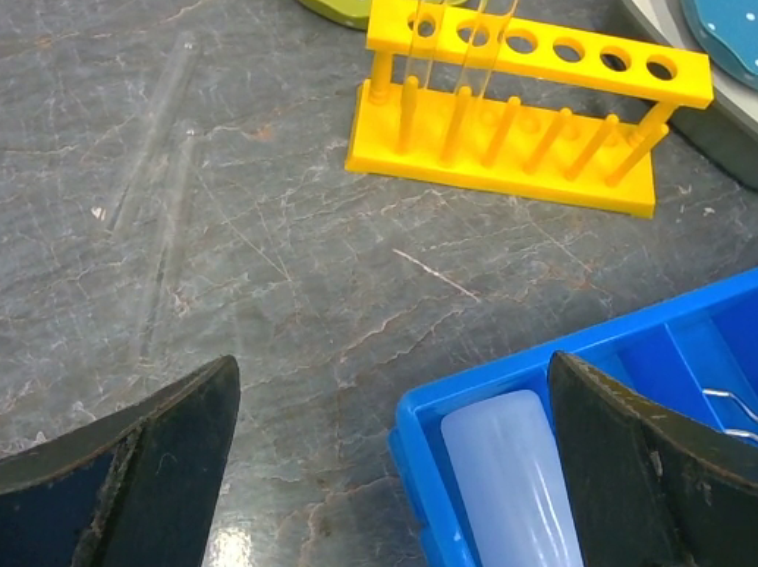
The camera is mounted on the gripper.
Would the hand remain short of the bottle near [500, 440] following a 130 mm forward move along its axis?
No
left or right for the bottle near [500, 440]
Right
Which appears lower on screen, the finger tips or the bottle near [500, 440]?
The bottle near [500, 440]
